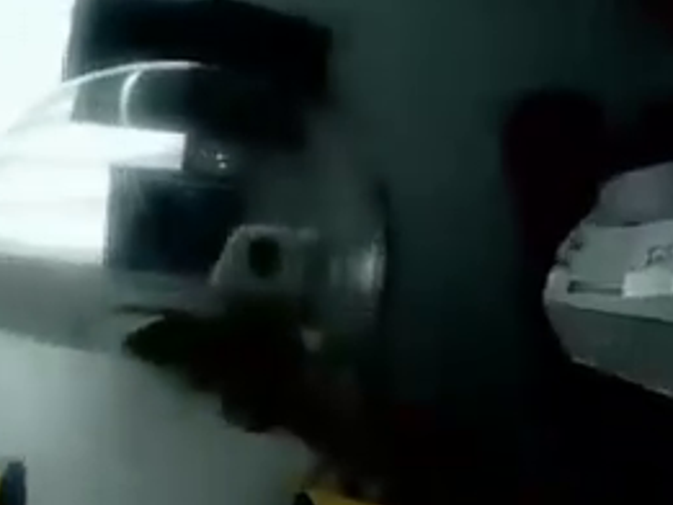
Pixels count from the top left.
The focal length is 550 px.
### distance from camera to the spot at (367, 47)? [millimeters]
1453 mm

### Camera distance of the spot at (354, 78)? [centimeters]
144.2 cm

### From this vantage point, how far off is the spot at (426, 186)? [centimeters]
142.1 cm

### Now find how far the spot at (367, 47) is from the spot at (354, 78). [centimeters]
10.5 cm

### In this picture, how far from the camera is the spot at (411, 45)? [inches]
57.4 in

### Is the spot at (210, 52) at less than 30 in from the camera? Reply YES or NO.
NO

